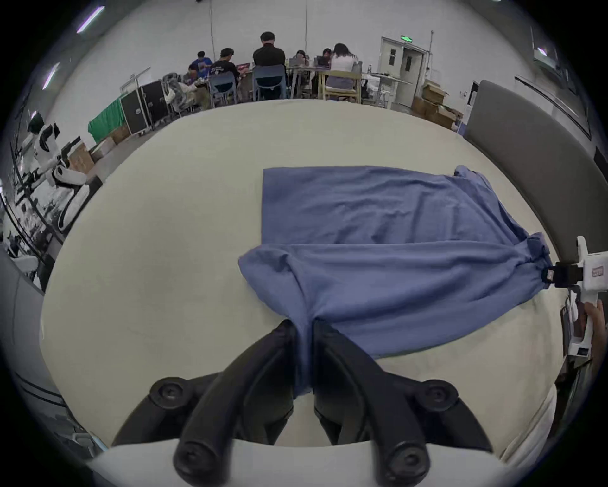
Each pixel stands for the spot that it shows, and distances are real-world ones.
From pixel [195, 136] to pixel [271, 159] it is 17.0 inches.
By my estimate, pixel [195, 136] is 20.6 inches from the camera.
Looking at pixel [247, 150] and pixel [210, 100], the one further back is pixel [210, 100].
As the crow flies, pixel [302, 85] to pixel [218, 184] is 157.9 inches.
